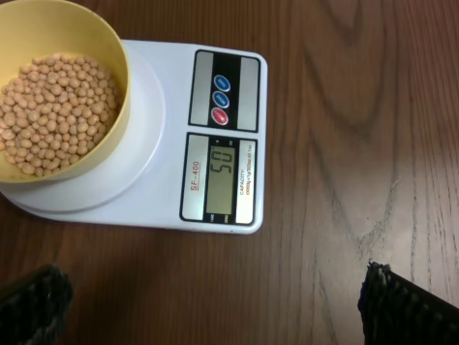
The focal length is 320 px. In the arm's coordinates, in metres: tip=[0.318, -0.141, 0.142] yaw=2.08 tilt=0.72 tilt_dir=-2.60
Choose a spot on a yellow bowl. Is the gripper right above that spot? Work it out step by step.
Yellow bowl: pixel (25, 29)
Going straight down, the gripper lands at: (221, 269)
Gap right in the image ≈ -0.132 m
Gap up in the image ≈ 0.155 m
Image right, in the arm's axes = (cos(yaw), sin(yaw)) = (cos(2.08), sin(2.08)) = (-0.487, 0.873)
Image up, in the arm's axes = (-sin(yaw), cos(yaw)) = (-0.873, -0.487)
Move = gap right · image right + gap up · image up = -0.132 · (-0.487, 0.873) + 0.155 · (-0.873, -0.487) = (-0.071, -0.191) m
Goal = tip + move = (0.318, -0.141) + (-0.071, -0.191) = (0.247, -0.332) m
Distance to move = √((-0.071)² + (-0.191)²) = 0.204 m
Lined up (within 0.02 m)? 0.204 ≥ 0.02, so no
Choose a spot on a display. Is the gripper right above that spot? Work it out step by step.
Display: pixel (221, 153)
Going straight down, the gripper lands at: (221, 269)
Gap right in the image ≈ 0.000 m
Gap up in the image ≈ 0.087 m
Image right, in the arm's axes = (cos(yaw), sin(yaw)) = (cos(2.08), sin(2.08)) = (-0.487, 0.873)
Image up, in the arm's axes = (-sin(yaw), cos(yaw)) = (-0.873, -0.487)
Move = gap right · image right + gap up · image up = 0.000 · (-0.487, 0.873) + 0.087 · (-0.873, -0.487) = (-0.076, -0.042) m
Goal = tip + move = (0.318, -0.141) + (-0.076, -0.042) = (0.242, -0.183) m
Distance to move = √((-0.076)² + (-0.042)²) = 0.087 m
Lined up (within 0.02 m)? 0.087 ≥ 0.02, so no
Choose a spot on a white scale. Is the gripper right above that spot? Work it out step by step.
White scale: pixel (178, 179)
Going straight down, the gripper lands at: (221, 269)
Gap right in the image ≈ -0.032 m
Gap up in the image ≈ 0.065 m
Image right, in the arm's axes = (cos(yaw), sin(yaw)) = (cos(2.08), sin(2.08)) = (-0.487, 0.873)
Image up, in the arm's axes = (-sin(yaw), cos(yaw)) = (-0.873, -0.487)
Move = gap right · image right + gap up · image up = -0.032 · (-0.487, 0.873) + 0.065 · (-0.873, -0.487) = (-0.041, -0.060) m
Goal = tip + move = (0.318, -0.141) + (-0.041, -0.060) = (0.277, -0.201) m
Distance to move = √((-0.041)² + (-0.060)²) = 0.073 m
Lined up (within 0.02 m)? 0.073 ≥ 0.02, so no
